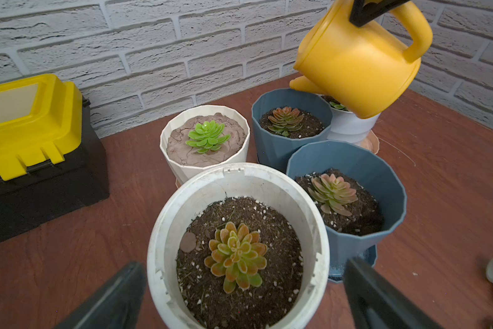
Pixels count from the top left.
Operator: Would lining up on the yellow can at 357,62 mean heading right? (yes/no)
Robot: yes
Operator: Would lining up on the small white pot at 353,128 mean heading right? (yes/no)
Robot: yes
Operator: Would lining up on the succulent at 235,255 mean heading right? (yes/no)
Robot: no
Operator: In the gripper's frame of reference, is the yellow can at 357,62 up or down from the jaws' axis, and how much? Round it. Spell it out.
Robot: up: six centimetres
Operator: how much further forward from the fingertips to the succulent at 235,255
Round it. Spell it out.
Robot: eight centimetres
